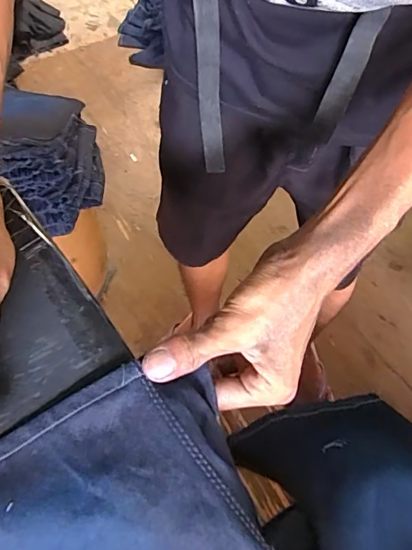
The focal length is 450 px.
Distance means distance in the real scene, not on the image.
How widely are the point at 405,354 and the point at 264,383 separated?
1.124 meters

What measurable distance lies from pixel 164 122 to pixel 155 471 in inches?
18.30

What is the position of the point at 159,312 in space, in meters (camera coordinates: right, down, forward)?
(-0.135, 0.096, 1.324)

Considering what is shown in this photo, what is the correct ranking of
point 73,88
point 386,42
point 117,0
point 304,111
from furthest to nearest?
point 117,0
point 73,88
point 304,111
point 386,42

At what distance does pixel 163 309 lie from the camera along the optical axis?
132.6cm

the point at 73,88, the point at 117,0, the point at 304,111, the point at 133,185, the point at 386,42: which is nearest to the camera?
the point at 386,42

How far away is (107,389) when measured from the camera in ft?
0.934

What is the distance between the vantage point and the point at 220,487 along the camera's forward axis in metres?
0.272

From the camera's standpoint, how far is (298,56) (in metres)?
0.392

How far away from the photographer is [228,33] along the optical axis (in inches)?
15.72

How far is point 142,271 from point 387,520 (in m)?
1.091

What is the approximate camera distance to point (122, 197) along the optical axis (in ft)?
4.787

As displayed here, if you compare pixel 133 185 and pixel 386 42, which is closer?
pixel 386 42

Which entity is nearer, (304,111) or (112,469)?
(112,469)

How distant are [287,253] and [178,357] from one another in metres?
0.097

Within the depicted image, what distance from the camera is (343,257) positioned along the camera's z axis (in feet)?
0.934

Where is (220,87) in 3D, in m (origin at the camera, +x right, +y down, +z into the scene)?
(0.016, -0.206, 0.463)

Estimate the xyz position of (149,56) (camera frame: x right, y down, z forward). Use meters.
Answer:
(-0.238, -0.929, 1.766)

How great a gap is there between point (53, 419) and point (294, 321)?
0.155 metres

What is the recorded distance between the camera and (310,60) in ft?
1.275

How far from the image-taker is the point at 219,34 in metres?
0.403

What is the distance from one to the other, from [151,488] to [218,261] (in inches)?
26.02

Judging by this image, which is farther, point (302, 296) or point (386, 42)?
point (386, 42)
